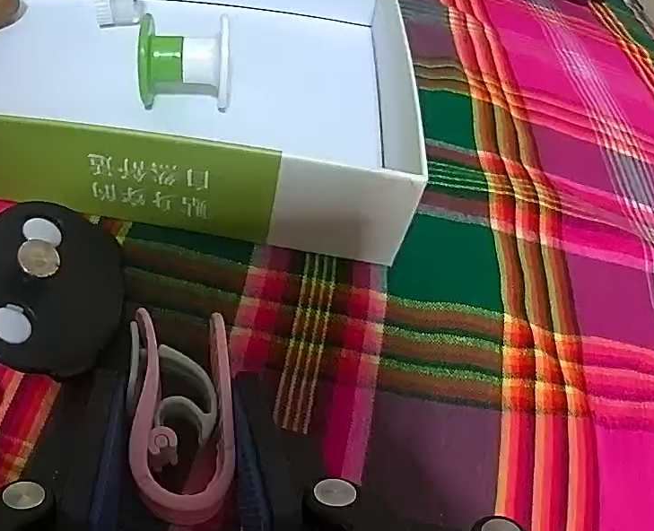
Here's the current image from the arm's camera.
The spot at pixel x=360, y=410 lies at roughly 0.132 m from the camera.
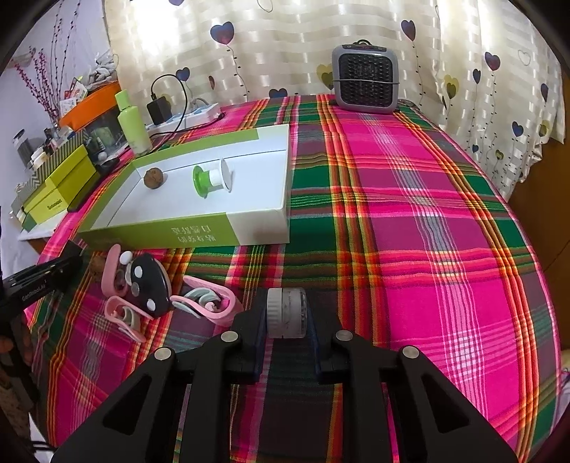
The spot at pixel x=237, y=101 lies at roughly 0.490 m from the camera.
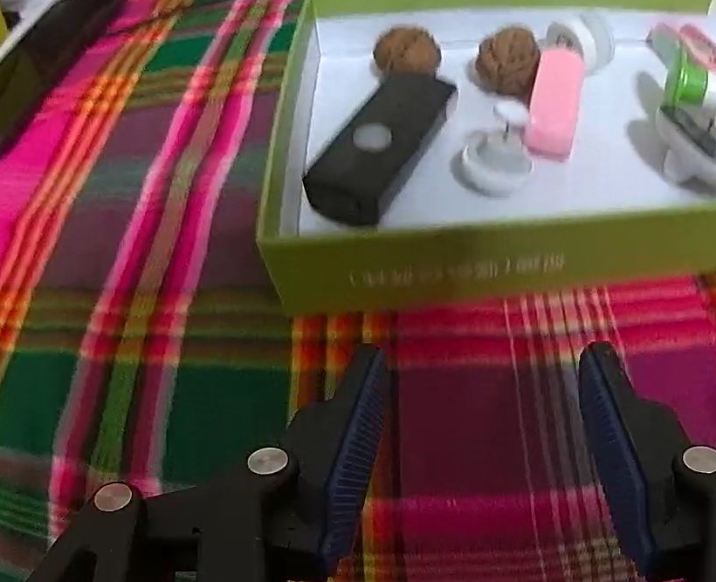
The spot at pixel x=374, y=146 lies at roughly 0.164 m from the camera.
